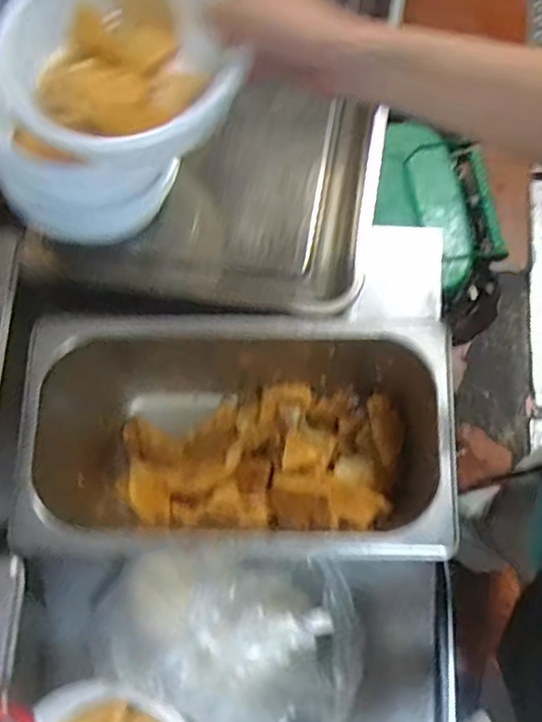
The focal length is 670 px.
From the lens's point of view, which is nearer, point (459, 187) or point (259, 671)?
point (259, 671)

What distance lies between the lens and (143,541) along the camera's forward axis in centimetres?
48.5

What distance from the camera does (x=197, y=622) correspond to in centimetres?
49.6

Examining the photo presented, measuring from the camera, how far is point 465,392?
4.650ft

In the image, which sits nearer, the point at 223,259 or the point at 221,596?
the point at 221,596

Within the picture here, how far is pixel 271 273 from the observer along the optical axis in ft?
2.238

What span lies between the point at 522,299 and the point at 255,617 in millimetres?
1212

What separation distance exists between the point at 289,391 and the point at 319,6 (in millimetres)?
316

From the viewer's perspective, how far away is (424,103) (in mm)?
454

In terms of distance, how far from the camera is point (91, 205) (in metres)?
0.652

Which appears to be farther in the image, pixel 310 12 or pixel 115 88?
pixel 115 88

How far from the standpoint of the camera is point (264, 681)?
0.513 m

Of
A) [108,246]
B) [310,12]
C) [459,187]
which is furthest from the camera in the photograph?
[459,187]

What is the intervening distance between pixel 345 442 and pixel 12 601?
0.979 ft

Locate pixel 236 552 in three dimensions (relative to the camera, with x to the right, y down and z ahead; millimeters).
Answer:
(-25, 137, 481)

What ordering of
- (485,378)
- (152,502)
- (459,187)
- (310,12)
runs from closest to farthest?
(310,12) < (152,502) < (459,187) < (485,378)

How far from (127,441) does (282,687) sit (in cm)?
25.3

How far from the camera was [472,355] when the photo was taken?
1393 millimetres

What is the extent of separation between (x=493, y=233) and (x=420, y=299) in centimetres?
45.7

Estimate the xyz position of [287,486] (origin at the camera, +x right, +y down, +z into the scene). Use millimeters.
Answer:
(13, 104, 556)

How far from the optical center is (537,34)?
1.671 meters

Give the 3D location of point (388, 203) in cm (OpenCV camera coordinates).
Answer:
(18.2, -24.4, 104.1)

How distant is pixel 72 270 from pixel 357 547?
0.413 meters
